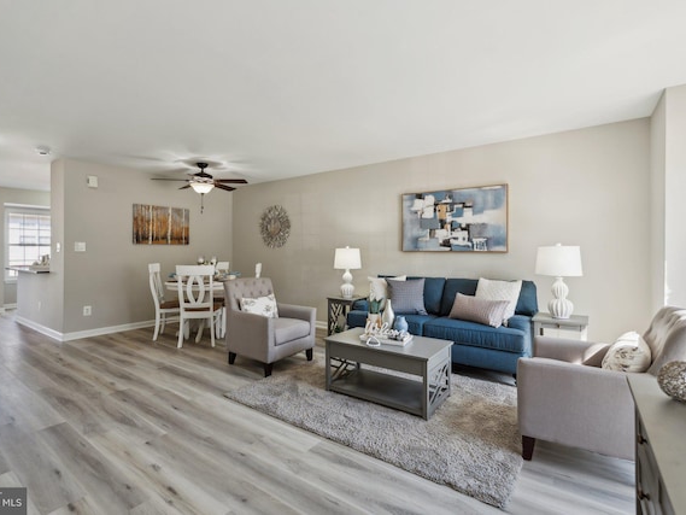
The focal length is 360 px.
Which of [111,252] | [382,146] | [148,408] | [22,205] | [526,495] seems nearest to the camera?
[526,495]

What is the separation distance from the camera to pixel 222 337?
4.97m

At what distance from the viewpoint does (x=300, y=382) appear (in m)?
3.26

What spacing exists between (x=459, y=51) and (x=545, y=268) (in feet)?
7.04

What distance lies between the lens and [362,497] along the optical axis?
1789 mm

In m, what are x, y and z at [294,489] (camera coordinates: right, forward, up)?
(-0.25, 1.84, -1.18)

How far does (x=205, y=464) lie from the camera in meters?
2.01

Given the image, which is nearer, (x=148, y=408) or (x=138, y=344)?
(x=148, y=408)

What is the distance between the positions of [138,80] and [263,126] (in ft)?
4.01

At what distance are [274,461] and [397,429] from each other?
2.76ft

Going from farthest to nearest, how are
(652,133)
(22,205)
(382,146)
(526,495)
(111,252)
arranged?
1. (22,205)
2. (111,252)
3. (382,146)
4. (652,133)
5. (526,495)

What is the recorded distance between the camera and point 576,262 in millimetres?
3395

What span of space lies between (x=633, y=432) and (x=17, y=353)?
5.59 metres

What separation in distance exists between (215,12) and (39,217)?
26.5ft

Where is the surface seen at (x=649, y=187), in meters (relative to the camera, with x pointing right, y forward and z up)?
(2.85, 3.50, 0.65)

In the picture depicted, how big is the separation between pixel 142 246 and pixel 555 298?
5612mm

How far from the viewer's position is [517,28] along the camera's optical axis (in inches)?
82.6

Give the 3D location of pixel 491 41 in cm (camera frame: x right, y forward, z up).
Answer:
(89, 222, 130)

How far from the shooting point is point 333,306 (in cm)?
489

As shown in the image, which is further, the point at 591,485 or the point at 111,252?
the point at 111,252

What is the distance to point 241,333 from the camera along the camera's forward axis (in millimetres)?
3587

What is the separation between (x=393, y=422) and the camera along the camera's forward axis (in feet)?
8.34

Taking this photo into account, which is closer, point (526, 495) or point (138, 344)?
point (526, 495)
